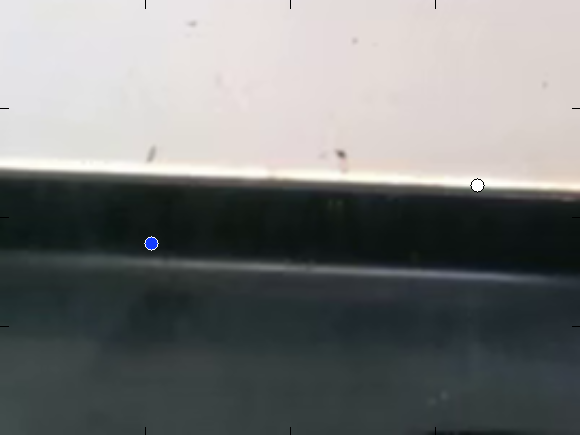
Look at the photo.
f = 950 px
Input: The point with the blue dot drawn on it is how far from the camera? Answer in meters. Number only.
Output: 0.519
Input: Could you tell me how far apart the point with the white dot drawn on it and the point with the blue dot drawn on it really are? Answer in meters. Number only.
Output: 0.173
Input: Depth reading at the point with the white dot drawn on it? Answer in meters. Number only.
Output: 0.475
